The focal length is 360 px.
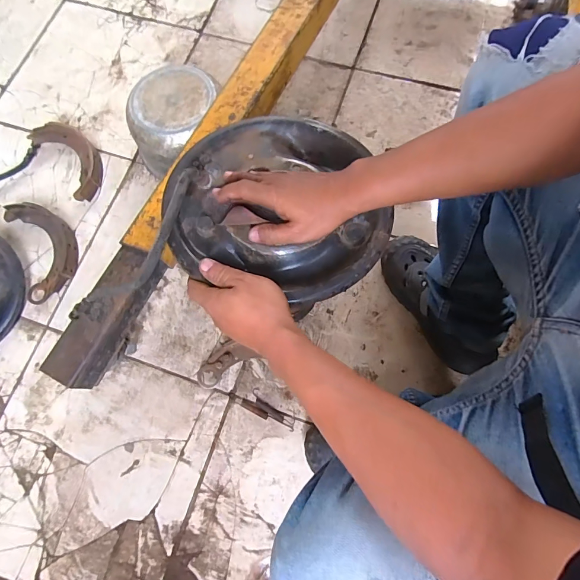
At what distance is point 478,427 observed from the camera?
32.2 centimetres

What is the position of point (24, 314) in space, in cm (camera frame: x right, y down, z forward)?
(-53.3, 4.9, 72.6)

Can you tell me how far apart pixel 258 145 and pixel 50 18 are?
2.866ft

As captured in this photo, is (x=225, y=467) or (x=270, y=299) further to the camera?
(x=225, y=467)

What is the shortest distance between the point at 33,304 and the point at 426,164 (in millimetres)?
768

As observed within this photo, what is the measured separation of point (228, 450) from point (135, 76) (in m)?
0.88

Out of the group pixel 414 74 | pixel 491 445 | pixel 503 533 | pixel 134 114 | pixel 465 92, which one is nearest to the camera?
pixel 503 533

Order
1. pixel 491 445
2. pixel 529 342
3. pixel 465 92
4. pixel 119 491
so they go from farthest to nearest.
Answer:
pixel 119 491 → pixel 465 92 → pixel 529 342 → pixel 491 445

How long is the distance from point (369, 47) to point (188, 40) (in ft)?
1.49

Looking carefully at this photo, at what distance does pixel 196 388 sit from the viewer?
0.68 meters

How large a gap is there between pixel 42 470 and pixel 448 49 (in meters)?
1.24

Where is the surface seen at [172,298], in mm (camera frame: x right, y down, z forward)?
(-238, 16, 737)

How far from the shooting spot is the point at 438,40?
2.892 ft

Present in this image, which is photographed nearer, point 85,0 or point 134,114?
point 134,114

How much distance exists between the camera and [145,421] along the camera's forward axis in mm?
664

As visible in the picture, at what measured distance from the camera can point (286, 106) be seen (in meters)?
0.84

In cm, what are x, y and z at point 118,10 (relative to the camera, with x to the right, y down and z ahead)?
(-44.3, -72.2, 93.7)

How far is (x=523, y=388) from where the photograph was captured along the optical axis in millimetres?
338

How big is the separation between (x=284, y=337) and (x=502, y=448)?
0.20 m

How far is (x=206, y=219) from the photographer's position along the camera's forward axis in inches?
16.31

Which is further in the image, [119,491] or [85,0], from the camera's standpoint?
[85,0]

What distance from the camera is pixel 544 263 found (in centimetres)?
36.9

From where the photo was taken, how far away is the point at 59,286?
725mm
